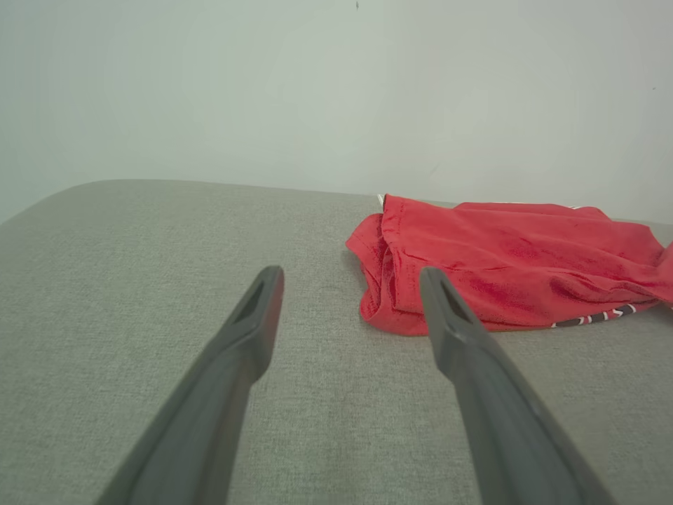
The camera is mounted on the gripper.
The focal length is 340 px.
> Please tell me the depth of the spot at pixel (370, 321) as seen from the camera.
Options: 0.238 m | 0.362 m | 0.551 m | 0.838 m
0.238 m
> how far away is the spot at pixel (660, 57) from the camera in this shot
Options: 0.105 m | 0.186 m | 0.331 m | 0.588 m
0.588 m
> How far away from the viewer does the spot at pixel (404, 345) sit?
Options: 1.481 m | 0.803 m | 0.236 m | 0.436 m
0.236 m
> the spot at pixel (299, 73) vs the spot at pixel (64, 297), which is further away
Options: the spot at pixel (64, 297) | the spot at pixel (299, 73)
the spot at pixel (299, 73)
